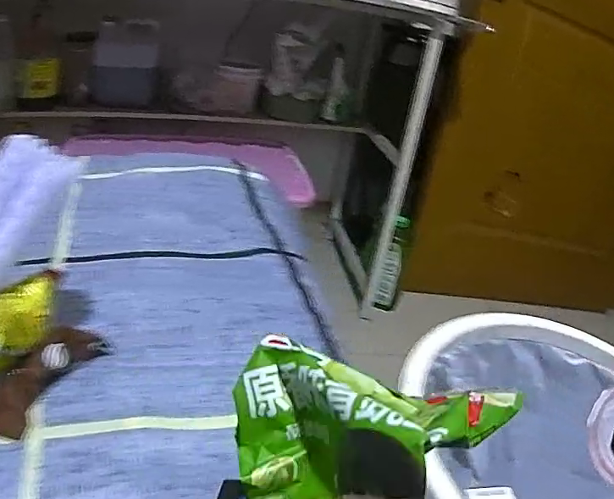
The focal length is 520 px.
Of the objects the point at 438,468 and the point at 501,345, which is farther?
the point at 501,345

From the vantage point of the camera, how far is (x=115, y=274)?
32.4cm

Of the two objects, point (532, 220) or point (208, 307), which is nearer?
point (208, 307)

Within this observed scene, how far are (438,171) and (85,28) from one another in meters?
0.920

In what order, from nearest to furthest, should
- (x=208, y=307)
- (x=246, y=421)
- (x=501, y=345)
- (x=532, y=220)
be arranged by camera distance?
(x=246, y=421), (x=208, y=307), (x=501, y=345), (x=532, y=220)

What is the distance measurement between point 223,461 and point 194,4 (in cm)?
127.6

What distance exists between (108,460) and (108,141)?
3.587 feet

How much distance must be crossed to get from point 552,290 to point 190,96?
3.747ft

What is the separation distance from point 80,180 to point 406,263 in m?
0.950

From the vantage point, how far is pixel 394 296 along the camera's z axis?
1272 mm

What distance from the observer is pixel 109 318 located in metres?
0.283

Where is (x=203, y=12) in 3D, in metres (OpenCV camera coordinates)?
(-0.261, -0.627, 1.242)

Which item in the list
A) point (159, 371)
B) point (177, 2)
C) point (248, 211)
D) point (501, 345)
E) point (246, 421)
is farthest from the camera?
point (177, 2)

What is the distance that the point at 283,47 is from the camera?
1103mm

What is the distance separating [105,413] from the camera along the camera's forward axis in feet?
0.723

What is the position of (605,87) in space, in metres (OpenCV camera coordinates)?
(0.759, -0.460, 1.158)

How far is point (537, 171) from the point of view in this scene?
1.260 m

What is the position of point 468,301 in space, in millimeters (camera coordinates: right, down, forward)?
(449, 134, 1399)

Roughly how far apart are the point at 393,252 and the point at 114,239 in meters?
0.911

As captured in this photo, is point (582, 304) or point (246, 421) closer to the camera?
point (246, 421)

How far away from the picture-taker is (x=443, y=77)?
1.193 meters

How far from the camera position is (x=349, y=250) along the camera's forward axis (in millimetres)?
1407

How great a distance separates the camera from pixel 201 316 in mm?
297
